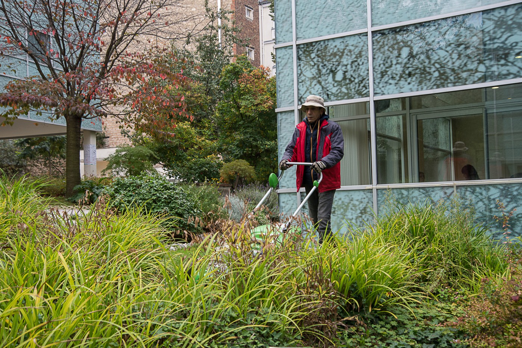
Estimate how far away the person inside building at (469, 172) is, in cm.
639.5
